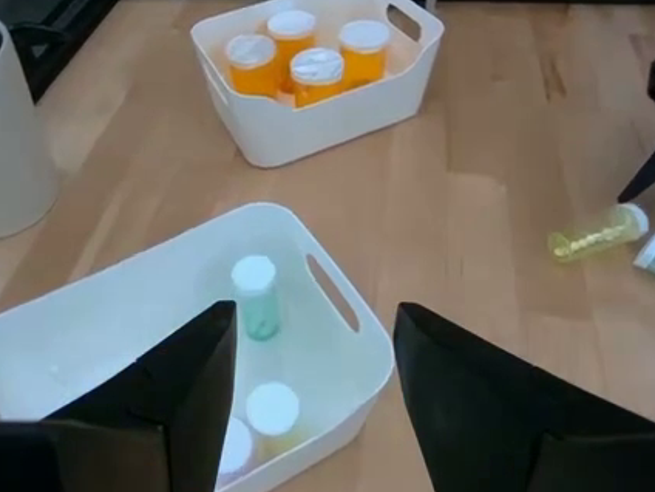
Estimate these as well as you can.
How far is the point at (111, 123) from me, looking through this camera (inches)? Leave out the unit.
19.3

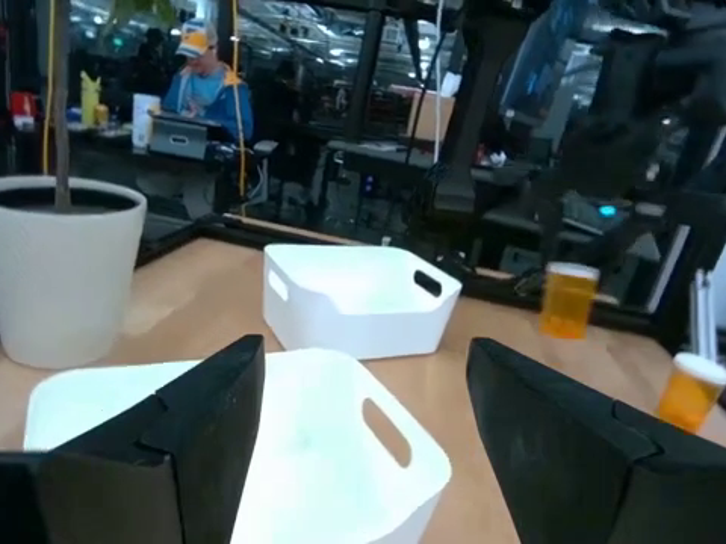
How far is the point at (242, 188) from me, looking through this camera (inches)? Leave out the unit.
90.1

